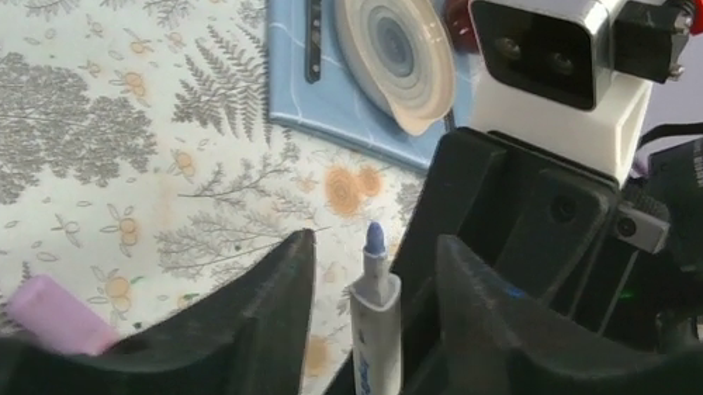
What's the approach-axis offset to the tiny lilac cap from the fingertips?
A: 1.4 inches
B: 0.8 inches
A: 1.4 inches
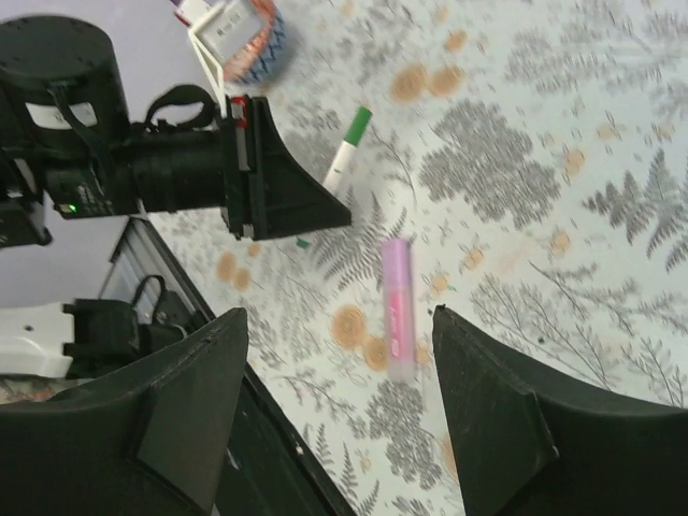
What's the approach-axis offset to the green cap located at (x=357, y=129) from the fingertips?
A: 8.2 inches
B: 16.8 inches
A: 8.2 inches
